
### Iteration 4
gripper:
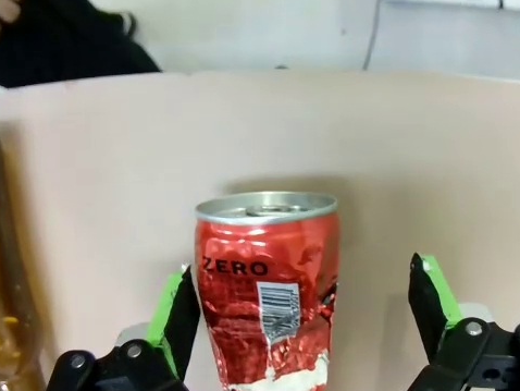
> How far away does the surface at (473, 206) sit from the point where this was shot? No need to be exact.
I'd say 15cm.
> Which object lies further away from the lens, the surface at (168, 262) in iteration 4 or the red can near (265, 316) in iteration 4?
the surface at (168, 262) in iteration 4
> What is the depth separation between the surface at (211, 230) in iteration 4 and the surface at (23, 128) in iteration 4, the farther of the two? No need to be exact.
It's 4cm deeper.

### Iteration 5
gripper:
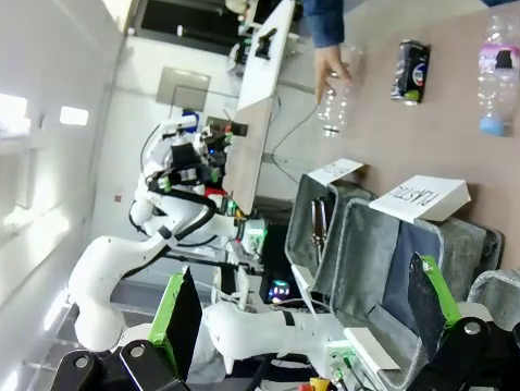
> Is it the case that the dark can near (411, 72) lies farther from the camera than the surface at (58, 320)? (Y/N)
N

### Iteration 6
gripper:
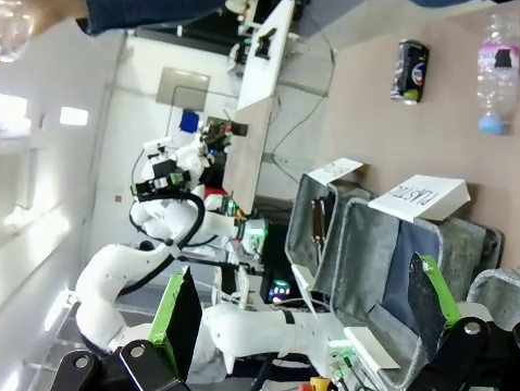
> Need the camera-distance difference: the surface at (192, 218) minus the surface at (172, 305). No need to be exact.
Roughly 93cm.
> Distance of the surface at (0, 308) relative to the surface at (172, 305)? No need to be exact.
330cm
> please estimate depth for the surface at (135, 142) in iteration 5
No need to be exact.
It's 479cm away.
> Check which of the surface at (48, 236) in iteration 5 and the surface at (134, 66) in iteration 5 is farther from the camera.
The surface at (134, 66) in iteration 5 sits farther back.
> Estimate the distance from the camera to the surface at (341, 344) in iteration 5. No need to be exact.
Roughly 95cm.
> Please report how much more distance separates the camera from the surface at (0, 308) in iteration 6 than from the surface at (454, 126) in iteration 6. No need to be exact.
Looks like 202cm.
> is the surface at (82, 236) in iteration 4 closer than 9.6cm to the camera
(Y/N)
N
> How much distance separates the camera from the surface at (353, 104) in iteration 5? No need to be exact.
It's roughly 93cm from the lens.
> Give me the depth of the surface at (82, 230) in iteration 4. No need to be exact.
About 17cm.
